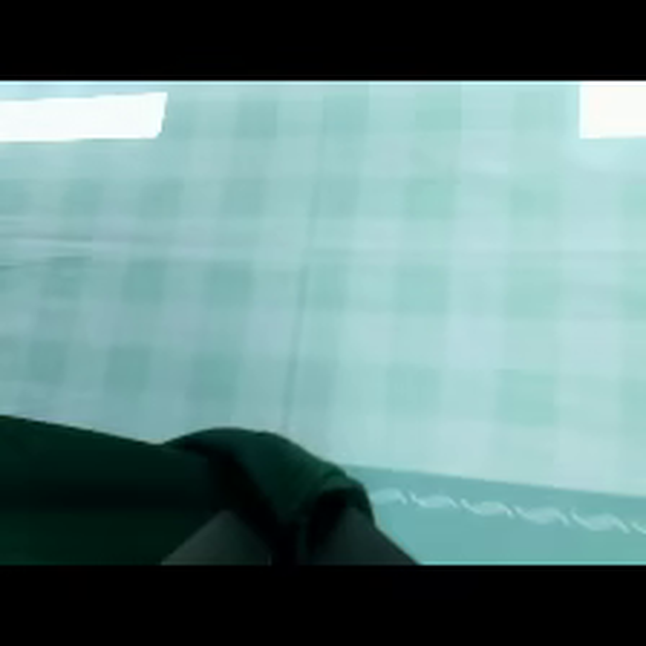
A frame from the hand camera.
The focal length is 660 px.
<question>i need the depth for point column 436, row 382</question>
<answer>49.3 cm from the camera.</answer>
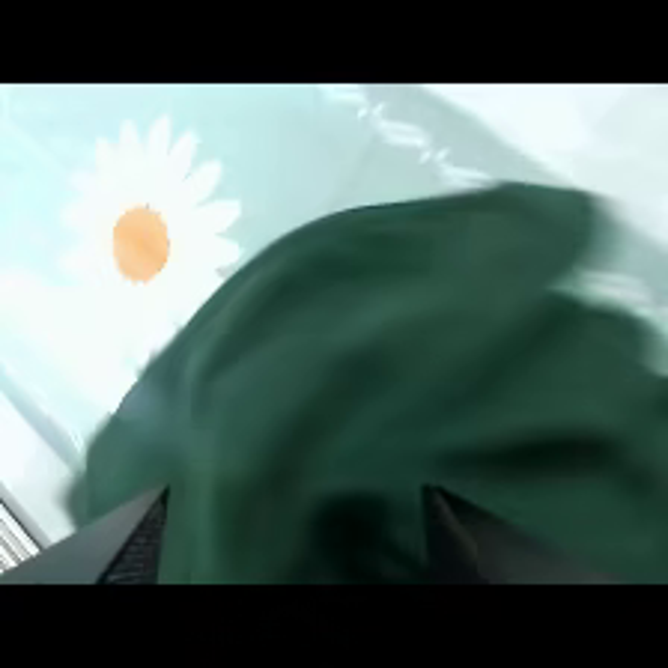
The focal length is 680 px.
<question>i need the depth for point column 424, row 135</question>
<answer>28.5 cm from the camera.</answer>
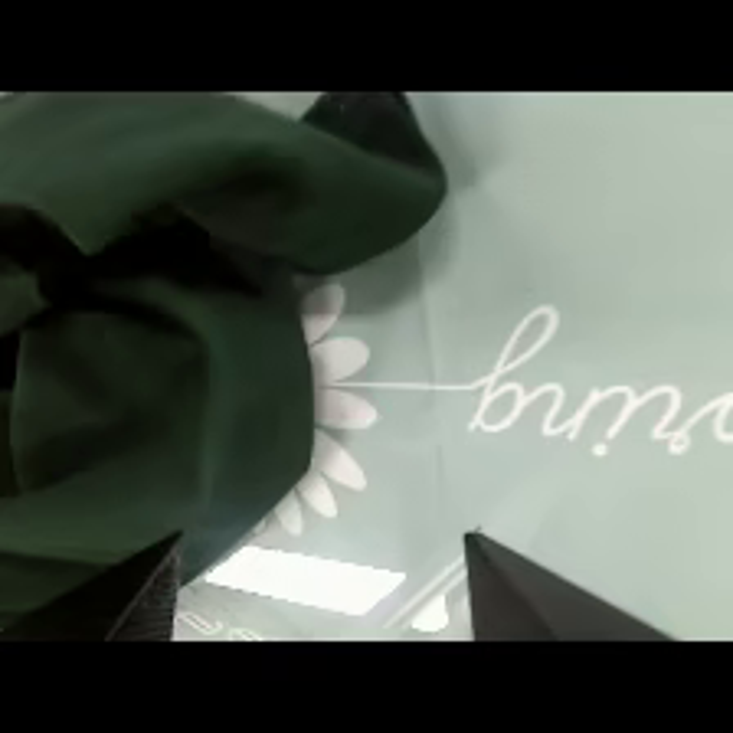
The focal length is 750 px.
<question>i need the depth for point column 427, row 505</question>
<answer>25.8 cm from the camera.</answer>
